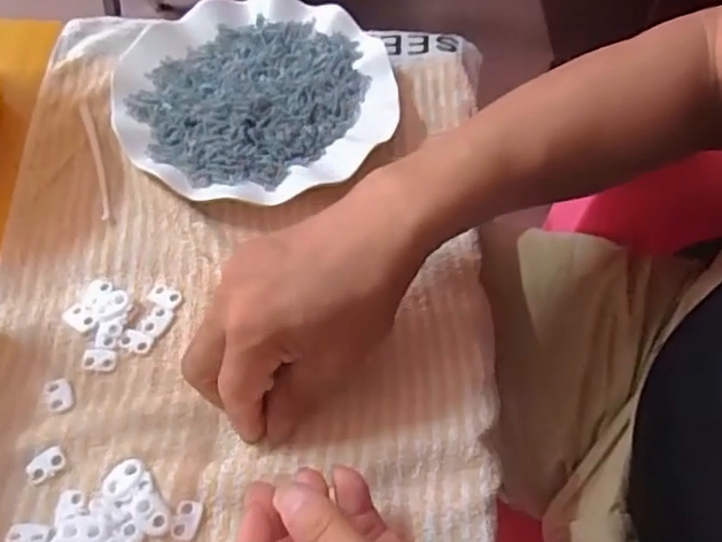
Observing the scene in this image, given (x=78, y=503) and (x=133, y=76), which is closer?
(x=78, y=503)

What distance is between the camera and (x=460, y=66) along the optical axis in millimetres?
502

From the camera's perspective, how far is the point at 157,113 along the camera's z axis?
0.448 meters

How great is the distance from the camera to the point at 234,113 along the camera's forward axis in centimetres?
45.4

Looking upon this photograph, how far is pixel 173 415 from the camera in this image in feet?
1.199

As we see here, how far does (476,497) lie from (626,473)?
4.43 inches

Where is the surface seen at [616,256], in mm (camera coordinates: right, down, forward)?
(182, -10, 481)

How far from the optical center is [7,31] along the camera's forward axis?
517 millimetres

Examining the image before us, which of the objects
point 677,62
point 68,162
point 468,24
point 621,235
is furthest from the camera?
point 468,24

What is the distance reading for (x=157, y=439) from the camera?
0.359m

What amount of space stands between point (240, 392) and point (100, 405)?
0.095 metres

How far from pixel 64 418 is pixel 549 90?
12.49 inches

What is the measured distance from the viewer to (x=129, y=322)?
39.2 cm

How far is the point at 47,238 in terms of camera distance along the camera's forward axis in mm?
419

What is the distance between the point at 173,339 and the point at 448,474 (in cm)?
17.0

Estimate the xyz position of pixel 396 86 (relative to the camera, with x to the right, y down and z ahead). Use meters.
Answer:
(0.025, -0.127, 0.470)

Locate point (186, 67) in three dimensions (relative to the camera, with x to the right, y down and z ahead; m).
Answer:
(-0.120, -0.140, 0.473)

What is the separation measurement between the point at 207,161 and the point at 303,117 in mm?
72

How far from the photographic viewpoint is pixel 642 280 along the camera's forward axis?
1.520 ft

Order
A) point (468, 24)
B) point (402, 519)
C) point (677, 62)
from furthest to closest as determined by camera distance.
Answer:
point (468, 24) → point (677, 62) → point (402, 519)

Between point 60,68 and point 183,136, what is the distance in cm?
12.6

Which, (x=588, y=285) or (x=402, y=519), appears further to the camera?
(x=588, y=285)
